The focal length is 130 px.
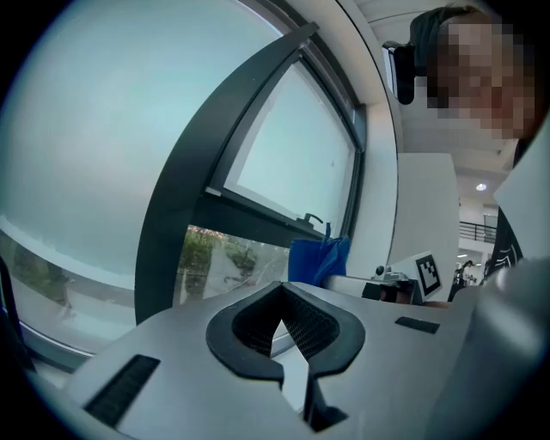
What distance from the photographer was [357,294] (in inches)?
5.25

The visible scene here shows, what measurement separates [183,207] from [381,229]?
41.18 inches

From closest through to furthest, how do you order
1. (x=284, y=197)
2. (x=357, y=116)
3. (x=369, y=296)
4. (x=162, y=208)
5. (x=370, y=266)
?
1. (x=369, y=296)
2. (x=162, y=208)
3. (x=284, y=197)
4. (x=370, y=266)
5. (x=357, y=116)

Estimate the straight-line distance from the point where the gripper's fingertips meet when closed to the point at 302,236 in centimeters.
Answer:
49.5

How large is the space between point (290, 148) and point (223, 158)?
1.122ft

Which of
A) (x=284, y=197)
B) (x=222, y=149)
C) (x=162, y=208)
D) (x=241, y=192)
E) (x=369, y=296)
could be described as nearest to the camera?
(x=369, y=296)

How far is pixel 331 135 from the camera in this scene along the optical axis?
735 mm

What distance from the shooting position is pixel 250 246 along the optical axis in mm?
499

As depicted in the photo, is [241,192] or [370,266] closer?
[241,192]

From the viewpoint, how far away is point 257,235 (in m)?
0.440

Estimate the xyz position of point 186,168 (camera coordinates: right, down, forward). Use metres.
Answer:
(-0.182, -0.100, 0.217)

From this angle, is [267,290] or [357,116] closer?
[267,290]

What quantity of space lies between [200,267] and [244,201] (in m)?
0.273

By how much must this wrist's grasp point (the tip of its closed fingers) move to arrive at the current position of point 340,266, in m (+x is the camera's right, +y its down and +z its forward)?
(0.078, 0.011, 0.052)

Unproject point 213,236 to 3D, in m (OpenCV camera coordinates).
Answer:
(-0.209, 0.057, 0.396)

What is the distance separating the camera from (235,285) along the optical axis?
1.628 ft

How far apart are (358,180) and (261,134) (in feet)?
2.866

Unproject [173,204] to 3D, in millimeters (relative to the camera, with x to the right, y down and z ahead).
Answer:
(-204, -30, 213)

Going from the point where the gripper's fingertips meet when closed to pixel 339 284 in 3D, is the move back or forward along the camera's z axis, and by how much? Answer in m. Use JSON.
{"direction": "forward", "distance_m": 0.037}

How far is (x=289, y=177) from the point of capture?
53.7cm

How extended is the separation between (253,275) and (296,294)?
1.683ft

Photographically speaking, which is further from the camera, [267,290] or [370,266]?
[370,266]

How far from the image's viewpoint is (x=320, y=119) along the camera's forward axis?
0.651 meters

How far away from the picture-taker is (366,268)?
2.462 feet

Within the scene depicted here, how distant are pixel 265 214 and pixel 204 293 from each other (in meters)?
0.373

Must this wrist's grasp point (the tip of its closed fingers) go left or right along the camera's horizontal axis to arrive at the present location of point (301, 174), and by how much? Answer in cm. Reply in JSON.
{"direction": "right", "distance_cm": 10.2}

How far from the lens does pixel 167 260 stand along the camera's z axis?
0.216m
